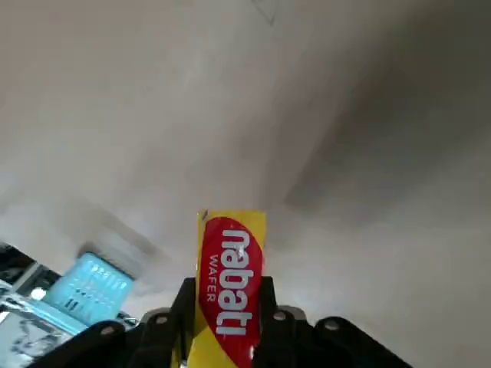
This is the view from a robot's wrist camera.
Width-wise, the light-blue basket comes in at 6.9 inches.
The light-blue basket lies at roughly 30.9 inches from the camera.
